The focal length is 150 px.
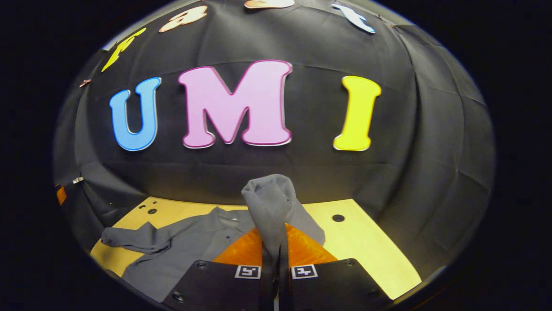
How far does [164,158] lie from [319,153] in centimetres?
57.6

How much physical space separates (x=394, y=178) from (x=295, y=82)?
650mm

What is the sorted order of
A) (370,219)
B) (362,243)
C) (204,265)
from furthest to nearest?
1. (370,219)
2. (362,243)
3. (204,265)

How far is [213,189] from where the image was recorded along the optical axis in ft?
1.797

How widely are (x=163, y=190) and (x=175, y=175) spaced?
0.156m

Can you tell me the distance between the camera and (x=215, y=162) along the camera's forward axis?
48.9 centimetres

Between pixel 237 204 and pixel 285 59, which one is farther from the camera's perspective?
pixel 237 204

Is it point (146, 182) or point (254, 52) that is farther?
point (146, 182)

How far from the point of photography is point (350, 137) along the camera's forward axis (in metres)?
0.483

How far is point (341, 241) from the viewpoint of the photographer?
0.378 m

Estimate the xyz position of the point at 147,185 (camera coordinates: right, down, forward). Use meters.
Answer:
(-0.632, 0.160, 0.516)

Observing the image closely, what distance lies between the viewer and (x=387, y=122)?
467mm

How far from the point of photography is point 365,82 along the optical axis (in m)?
0.404

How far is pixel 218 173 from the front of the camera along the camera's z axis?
512 mm

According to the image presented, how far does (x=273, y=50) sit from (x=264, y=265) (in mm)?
543

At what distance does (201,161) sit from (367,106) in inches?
24.91

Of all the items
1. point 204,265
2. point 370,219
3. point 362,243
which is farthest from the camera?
point 370,219

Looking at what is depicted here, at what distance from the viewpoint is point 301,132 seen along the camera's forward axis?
467 millimetres

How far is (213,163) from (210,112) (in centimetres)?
19.7

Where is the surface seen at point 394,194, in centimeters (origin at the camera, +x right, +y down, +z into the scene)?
(58.9, 21.0, 54.6)

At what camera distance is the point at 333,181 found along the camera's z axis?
0.566 metres

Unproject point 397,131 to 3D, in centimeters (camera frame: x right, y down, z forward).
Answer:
(52.8, -12.5, 48.4)
